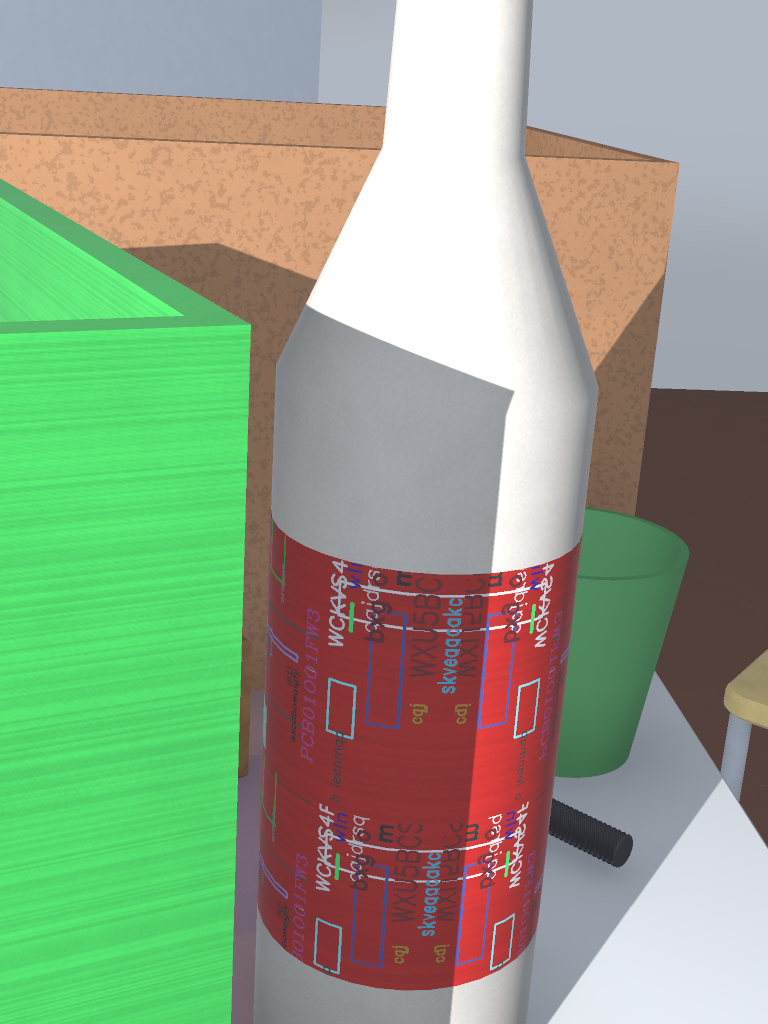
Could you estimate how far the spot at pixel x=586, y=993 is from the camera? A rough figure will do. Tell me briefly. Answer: Roughly 404 millimeters.
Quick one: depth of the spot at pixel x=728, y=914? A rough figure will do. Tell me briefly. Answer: Around 445 millimeters.
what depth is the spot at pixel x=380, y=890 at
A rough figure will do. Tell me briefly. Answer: Roughly 330 millimeters from the viewpoint.
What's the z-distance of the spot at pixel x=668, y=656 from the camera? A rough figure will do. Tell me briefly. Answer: 2893 millimeters, roughly.
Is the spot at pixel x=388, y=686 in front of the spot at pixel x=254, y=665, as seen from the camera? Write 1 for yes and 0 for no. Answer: 1
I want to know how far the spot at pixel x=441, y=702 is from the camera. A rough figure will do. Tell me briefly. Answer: Looks like 313 millimeters.
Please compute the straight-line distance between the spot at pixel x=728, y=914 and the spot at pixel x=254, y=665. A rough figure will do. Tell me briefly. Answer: About 217 millimeters, straight-line.
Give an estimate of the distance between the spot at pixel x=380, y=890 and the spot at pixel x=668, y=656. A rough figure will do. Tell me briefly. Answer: Around 2641 millimeters.
